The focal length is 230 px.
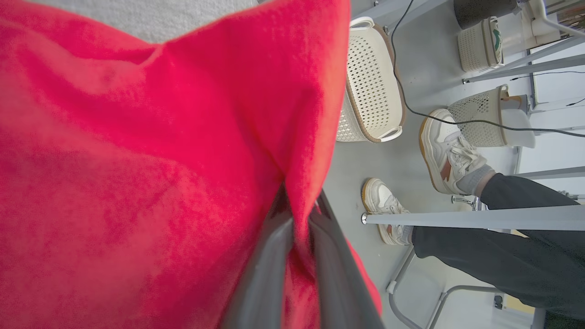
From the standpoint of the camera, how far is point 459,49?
1373 mm

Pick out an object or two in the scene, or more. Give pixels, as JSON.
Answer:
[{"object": "baskets", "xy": [370, 82]}, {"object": "floor", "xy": [365, 160]}, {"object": "garment", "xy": [137, 160]}]
